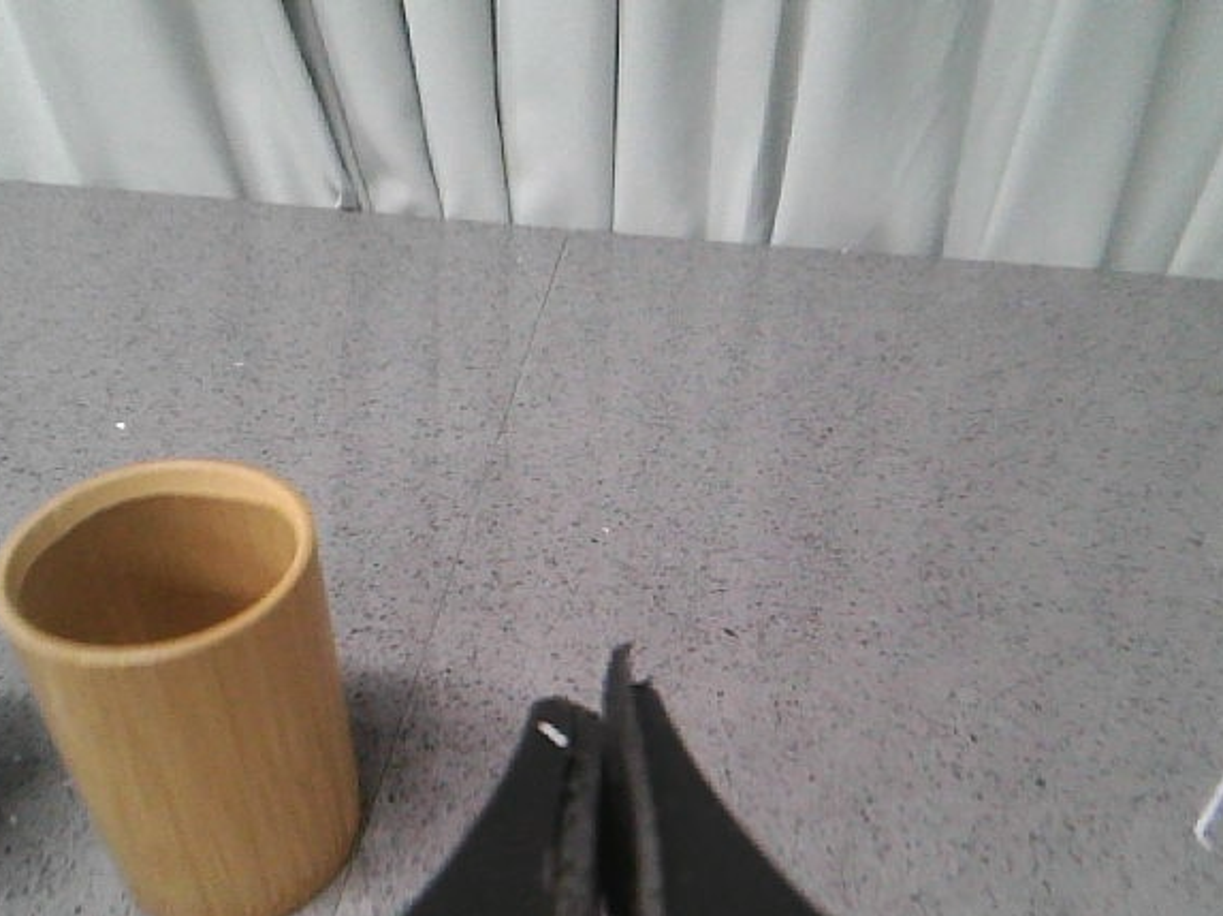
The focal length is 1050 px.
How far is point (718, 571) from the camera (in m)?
0.47
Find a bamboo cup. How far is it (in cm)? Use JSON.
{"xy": [161, 607], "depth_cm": 33.3}
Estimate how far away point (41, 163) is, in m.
0.76
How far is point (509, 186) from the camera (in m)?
0.72
